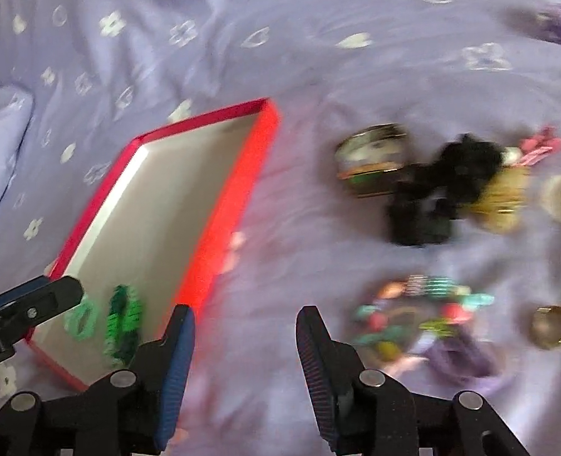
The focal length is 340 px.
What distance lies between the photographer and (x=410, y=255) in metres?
0.191

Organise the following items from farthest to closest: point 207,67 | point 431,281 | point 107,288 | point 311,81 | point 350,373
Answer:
point 207,67, point 311,81, point 107,288, point 431,281, point 350,373

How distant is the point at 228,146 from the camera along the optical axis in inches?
13.03

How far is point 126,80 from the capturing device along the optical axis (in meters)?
0.493

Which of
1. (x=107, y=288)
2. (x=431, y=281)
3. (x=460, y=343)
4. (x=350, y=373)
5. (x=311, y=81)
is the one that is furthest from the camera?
(x=311, y=81)

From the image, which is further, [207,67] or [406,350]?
[207,67]

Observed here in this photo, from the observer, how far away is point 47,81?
56.8 cm

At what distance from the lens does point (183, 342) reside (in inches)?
3.93

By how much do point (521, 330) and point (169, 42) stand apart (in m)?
0.562

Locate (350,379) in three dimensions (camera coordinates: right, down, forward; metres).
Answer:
(0.019, 0.039, 0.082)

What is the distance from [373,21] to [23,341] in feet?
1.768

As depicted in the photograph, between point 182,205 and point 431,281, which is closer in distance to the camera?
point 431,281

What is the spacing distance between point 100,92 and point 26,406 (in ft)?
1.991

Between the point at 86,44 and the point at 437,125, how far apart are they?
588mm

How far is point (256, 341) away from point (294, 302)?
0.106 ft

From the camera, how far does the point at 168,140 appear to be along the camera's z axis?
0.388m

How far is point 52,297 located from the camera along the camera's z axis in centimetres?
15.8

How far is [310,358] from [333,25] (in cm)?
38.2

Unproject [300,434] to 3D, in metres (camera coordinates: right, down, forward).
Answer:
(0.013, 0.102, 0.148)

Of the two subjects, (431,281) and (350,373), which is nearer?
(350,373)

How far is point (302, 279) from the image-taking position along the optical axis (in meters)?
0.211

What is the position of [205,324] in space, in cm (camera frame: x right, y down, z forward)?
(-4.8, 6.4, 21.6)

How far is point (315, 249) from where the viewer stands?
221 millimetres
